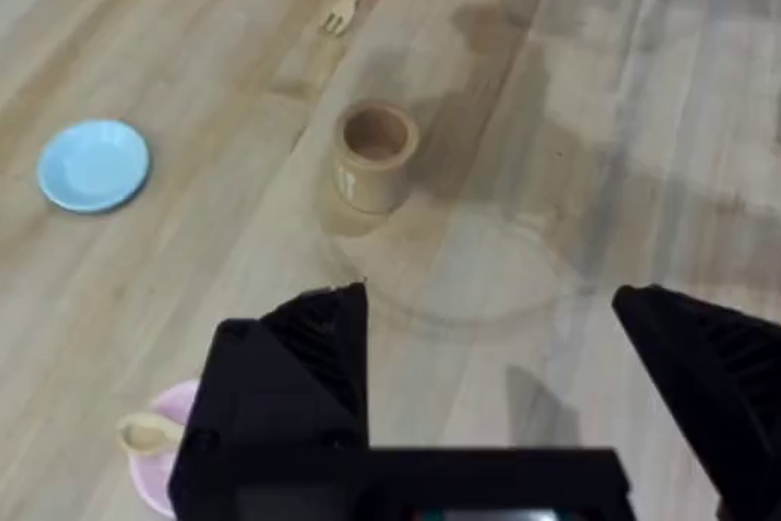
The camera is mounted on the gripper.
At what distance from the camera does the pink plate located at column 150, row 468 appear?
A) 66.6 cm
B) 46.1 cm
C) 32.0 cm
C
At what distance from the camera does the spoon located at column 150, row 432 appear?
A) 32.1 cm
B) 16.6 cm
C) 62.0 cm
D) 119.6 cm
A
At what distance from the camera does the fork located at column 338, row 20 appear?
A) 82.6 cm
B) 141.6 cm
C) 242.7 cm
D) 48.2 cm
D
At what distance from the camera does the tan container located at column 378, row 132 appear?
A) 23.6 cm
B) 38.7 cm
B
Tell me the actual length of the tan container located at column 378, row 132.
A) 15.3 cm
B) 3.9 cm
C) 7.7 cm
C
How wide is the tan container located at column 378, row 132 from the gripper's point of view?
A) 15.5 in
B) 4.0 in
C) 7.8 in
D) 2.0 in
D
